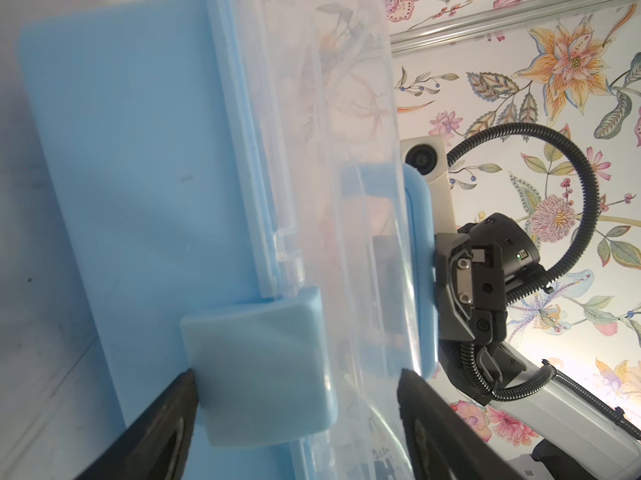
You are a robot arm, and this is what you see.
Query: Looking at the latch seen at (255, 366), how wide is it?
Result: 4.5 cm
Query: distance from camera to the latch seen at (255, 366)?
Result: 9.2 cm
